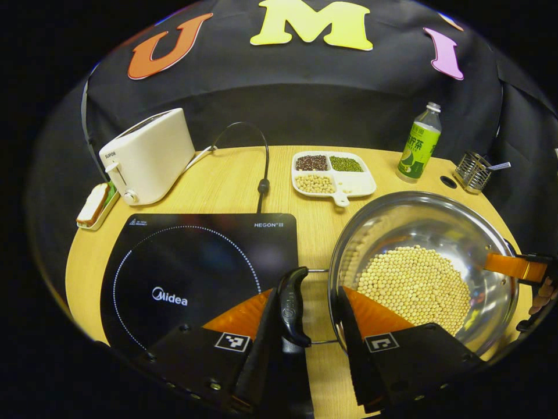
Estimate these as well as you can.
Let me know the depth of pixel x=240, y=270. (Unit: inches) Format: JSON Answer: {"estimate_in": 7}
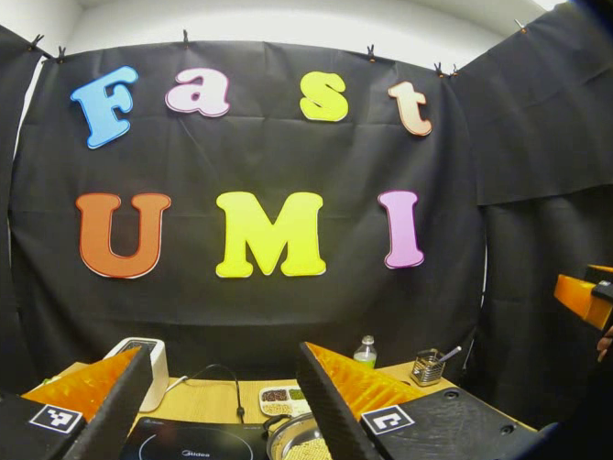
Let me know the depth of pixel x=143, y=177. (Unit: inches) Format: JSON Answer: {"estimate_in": 34}
